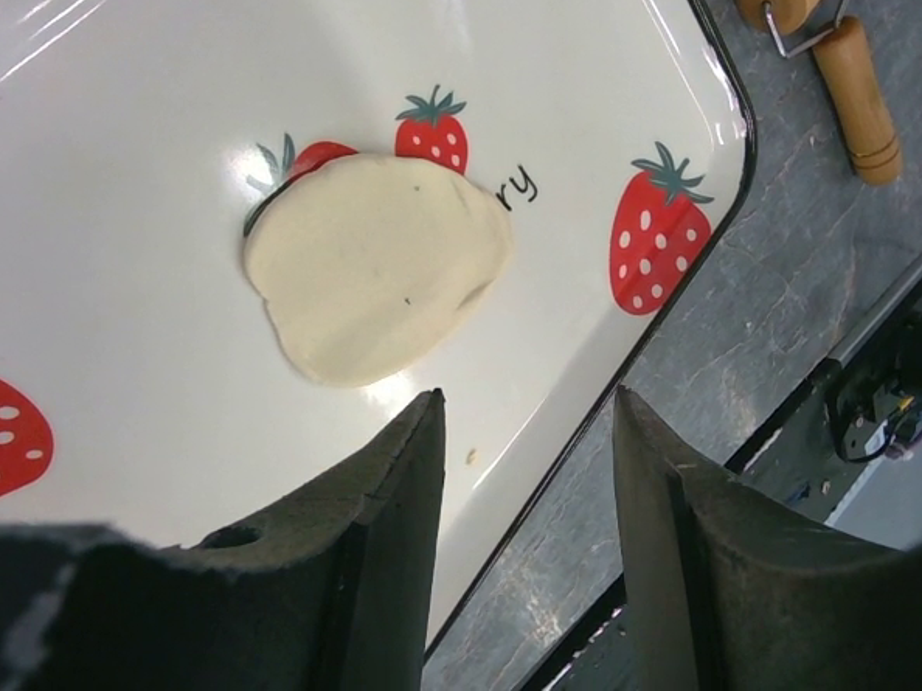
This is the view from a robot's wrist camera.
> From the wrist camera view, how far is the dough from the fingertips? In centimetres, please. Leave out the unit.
12.7
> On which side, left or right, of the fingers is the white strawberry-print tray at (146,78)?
left
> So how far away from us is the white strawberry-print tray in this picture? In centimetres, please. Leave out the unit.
20.2
